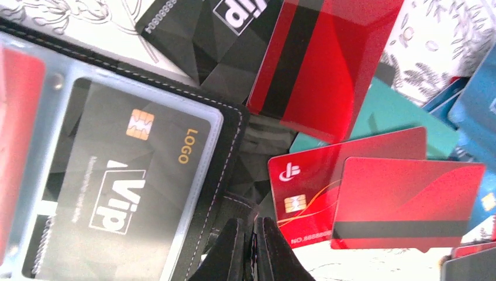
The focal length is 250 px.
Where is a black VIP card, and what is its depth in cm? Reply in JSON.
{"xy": [137, 163], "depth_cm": 10.2}
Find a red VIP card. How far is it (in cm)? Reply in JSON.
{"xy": [407, 198], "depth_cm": 13.9}
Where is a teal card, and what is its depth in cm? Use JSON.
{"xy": [389, 114], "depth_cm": 12.9}
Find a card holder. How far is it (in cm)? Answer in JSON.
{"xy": [233, 111], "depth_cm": 11.3}
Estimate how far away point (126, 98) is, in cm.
9.7
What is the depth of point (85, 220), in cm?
10.2
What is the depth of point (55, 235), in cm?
10.2
